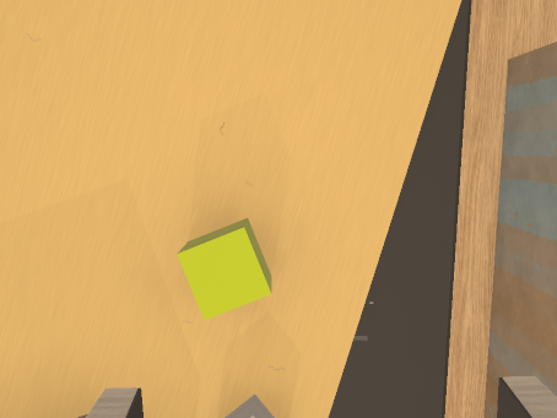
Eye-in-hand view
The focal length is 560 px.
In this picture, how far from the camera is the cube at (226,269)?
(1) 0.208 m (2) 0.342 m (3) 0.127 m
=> (1)
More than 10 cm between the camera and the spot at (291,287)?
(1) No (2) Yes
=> (2)
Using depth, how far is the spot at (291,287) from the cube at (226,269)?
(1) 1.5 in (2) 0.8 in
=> (1)
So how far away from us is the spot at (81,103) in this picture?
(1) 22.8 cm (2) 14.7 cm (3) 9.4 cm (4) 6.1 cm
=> (1)
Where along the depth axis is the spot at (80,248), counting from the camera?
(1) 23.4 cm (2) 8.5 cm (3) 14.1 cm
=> (1)
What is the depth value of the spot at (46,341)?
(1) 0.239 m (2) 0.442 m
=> (1)
